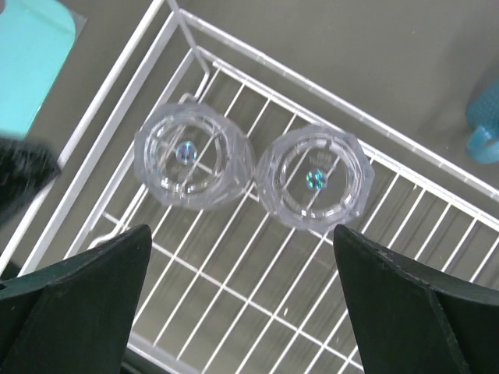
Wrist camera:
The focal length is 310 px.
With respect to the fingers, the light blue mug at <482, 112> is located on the right.
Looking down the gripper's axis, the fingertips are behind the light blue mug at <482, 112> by 15.5 cm.
